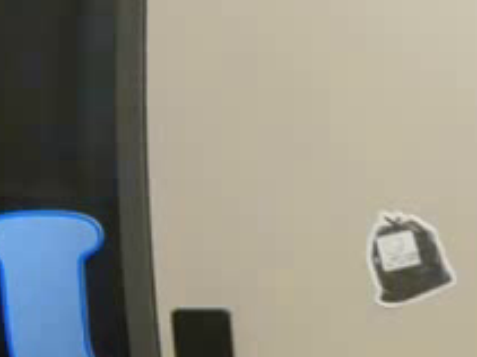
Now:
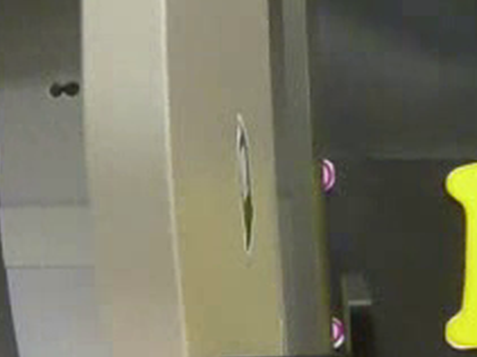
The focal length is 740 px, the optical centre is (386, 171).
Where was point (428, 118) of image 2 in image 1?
out of view
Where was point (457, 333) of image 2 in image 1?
out of view
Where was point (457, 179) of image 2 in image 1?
out of view
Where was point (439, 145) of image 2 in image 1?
out of view
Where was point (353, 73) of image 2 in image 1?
out of view
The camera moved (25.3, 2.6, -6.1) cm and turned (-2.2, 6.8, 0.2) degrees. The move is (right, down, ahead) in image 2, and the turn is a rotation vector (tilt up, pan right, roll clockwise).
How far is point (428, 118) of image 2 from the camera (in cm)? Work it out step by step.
Same point in image 1: out of view, so can't triangulate
Estimated depth: about 104.6 cm
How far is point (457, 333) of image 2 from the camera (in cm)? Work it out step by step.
Same point in image 1: out of view, so can't triangulate
Estimated depth: about 106.7 cm
